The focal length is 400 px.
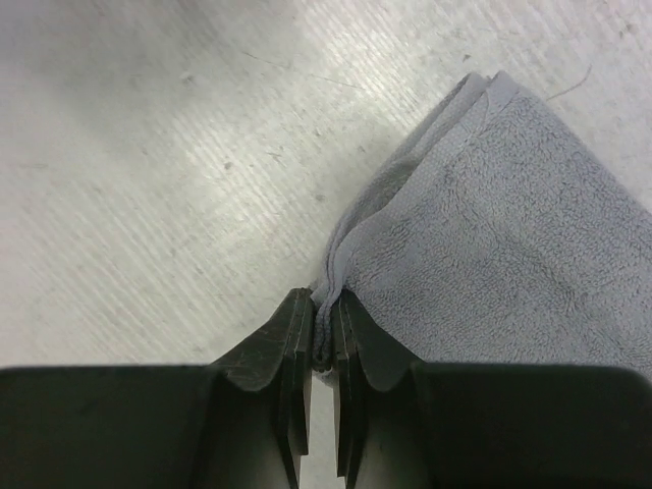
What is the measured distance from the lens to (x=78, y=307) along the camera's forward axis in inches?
7.28

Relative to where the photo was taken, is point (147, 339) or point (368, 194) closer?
point (368, 194)

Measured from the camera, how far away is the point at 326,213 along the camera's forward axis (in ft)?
0.532

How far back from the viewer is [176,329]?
181 millimetres

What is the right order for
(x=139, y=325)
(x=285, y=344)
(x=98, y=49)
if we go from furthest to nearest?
(x=139, y=325), (x=98, y=49), (x=285, y=344)

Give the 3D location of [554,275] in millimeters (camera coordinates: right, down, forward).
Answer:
(82, 12, 141)

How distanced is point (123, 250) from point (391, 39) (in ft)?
0.462

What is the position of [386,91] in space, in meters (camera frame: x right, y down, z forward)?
(0.024, -0.057, 0.150)

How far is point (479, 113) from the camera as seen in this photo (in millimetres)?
142

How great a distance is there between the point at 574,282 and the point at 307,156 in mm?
108

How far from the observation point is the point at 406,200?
143 millimetres

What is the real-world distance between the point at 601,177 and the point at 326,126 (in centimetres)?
10.3

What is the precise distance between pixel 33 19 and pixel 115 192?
2.93 inches

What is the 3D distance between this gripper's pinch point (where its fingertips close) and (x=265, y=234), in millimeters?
36

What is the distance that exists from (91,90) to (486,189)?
16.1 cm

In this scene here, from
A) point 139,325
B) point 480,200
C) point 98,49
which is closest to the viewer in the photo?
point 480,200

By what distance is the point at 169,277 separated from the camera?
176mm

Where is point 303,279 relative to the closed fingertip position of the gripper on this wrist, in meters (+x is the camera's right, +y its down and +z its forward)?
(-0.006, -0.003, 0.020)

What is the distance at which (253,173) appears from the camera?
162 millimetres

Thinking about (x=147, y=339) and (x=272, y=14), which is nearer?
(x=272, y=14)

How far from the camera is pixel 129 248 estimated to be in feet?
0.577

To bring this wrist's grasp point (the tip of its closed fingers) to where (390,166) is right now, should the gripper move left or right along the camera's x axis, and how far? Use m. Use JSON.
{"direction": "right", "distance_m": 0.027}

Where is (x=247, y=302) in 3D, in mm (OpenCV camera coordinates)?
(-33, 26, 174)

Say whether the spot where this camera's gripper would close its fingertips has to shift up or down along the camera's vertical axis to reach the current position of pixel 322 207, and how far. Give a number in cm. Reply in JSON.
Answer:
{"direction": "up", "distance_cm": 3.3}

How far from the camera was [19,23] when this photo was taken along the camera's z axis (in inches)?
6.35

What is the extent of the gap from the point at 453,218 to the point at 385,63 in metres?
0.063
